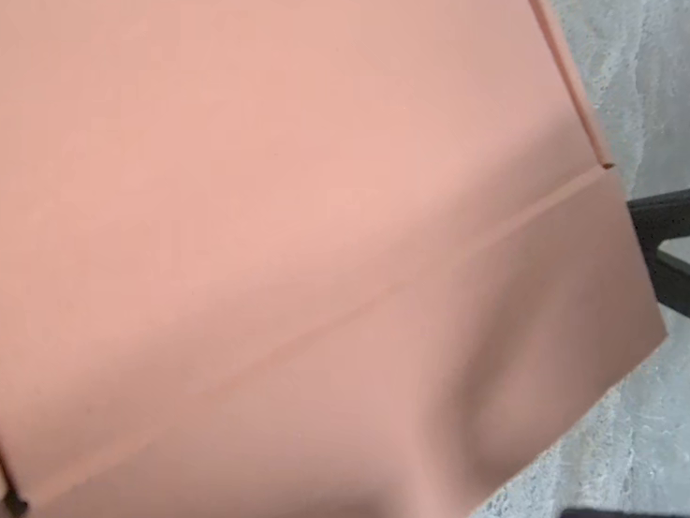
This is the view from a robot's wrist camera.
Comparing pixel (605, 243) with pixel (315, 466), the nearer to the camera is pixel (315, 466).
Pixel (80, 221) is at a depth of 0.08 m.
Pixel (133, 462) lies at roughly 0.08 m from the camera.
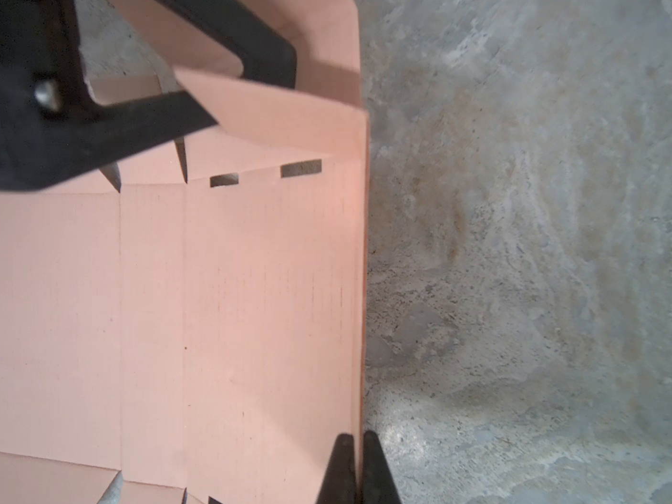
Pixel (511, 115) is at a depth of 0.14 m.
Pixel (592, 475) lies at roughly 0.13 m from the camera.
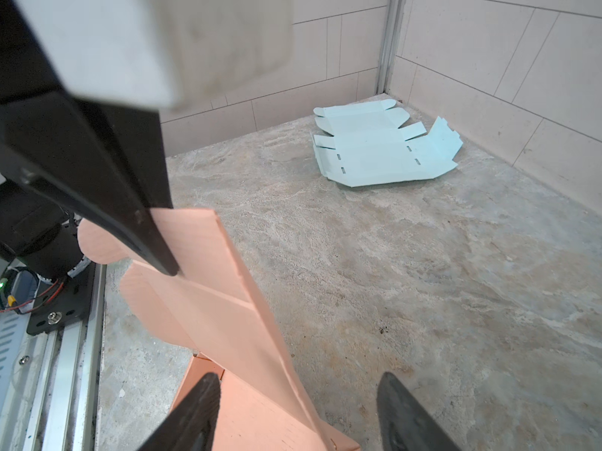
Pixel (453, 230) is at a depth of 0.40 m.
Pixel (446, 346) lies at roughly 0.28 m from the camera.
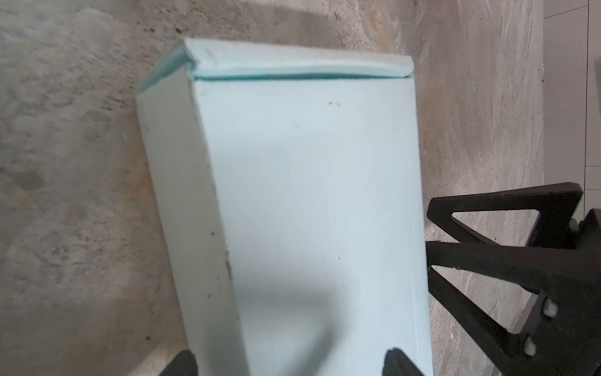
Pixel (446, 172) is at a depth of 0.26 m.
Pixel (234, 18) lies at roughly 0.12 m from the camera.
